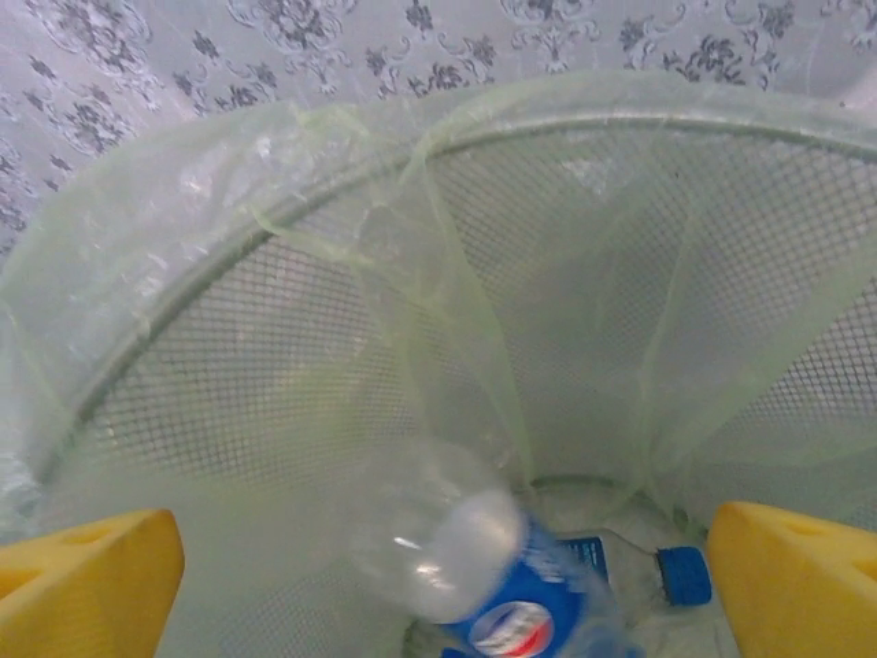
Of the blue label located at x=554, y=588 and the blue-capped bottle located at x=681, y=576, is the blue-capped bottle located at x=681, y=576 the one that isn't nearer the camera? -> yes
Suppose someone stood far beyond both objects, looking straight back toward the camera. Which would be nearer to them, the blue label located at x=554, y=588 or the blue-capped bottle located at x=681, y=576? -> the blue-capped bottle
